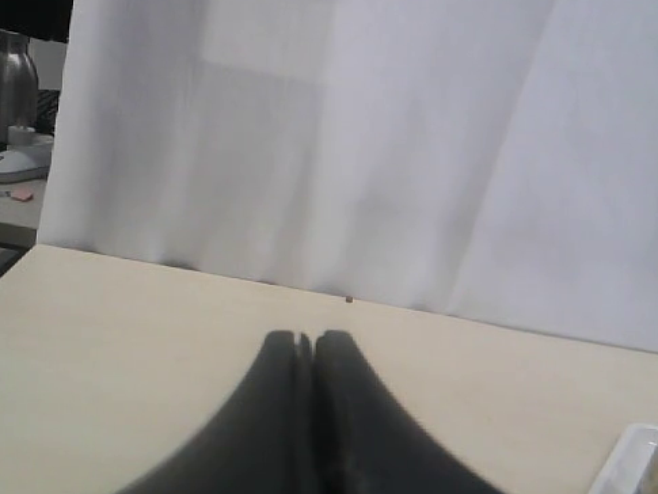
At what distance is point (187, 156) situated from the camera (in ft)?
2.089

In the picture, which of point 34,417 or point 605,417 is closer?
point 34,417

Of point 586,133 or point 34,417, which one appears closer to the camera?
point 34,417

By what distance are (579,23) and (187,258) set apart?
0.434 m

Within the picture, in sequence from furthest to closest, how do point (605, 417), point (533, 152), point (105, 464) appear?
point (533, 152) > point (605, 417) > point (105, 464)

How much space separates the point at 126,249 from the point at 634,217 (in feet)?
1.683

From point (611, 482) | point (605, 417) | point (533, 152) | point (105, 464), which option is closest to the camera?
point (105, 464)

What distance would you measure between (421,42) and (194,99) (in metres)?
0.215

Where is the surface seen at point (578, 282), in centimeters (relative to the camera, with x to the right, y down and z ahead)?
(26.1, 3.7, 70.9)

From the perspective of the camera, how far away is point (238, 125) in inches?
24.71

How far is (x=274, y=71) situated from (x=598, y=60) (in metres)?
0.300

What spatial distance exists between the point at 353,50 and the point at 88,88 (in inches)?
9.64

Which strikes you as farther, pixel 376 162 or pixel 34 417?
pixel 376 162

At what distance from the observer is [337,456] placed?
0.251ft

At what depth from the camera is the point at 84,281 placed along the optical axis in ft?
2.027

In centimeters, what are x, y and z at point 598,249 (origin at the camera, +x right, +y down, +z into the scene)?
(27.7, 0.2, 69.5)

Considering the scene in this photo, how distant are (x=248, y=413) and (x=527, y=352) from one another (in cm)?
63.4

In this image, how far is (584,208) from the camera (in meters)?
0.678

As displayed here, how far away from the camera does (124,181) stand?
2.110ft

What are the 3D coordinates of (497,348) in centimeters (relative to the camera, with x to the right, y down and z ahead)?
(16.8, 10.1, 67.4)

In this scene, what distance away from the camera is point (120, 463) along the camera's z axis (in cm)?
42.0

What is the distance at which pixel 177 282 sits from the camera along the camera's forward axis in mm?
654

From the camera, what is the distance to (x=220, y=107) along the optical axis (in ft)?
2.037
